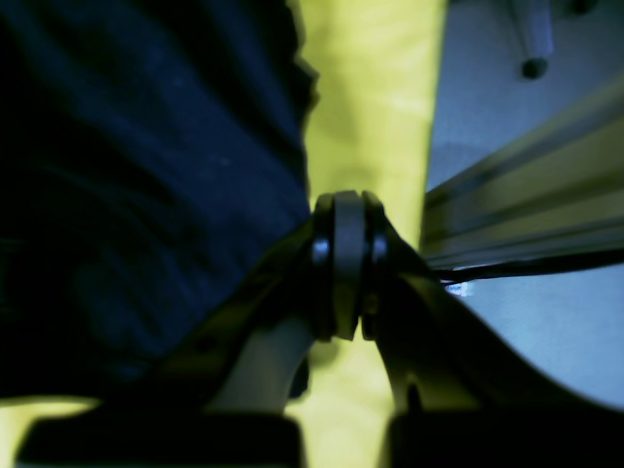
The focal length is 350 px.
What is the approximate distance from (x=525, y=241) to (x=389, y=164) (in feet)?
0.32

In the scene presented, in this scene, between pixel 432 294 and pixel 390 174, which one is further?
pixel 390 174

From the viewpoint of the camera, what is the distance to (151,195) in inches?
7.70

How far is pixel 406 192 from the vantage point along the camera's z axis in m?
0.23

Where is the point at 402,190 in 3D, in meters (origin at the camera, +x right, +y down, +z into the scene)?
(0.061, -0.029, 0.231)

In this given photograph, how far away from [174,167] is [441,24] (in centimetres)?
22.1

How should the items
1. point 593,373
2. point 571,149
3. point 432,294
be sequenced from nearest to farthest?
point 432,294 < point 571,149 < point 593,373

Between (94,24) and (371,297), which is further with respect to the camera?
(94,24)

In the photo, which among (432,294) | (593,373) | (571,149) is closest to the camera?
(432,294)

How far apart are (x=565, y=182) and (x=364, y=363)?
149 millimetres

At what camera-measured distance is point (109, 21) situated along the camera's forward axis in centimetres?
20.5

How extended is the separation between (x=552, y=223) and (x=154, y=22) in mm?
249

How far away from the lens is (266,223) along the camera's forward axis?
20.6 cm

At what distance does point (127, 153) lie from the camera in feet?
0.65

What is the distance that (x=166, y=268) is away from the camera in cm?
19.0

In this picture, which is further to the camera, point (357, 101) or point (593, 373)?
point (593, 373)

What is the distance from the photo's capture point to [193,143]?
20.6 cm

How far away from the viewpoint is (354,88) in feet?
0.80

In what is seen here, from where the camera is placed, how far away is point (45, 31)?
0.20 metres

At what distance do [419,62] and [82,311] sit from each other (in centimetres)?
26.0

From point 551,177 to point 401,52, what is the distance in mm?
138

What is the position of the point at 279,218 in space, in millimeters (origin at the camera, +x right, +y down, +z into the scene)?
(-18, -9, 208)

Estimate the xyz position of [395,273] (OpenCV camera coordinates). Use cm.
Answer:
(2.0, 1.0, 8.3)
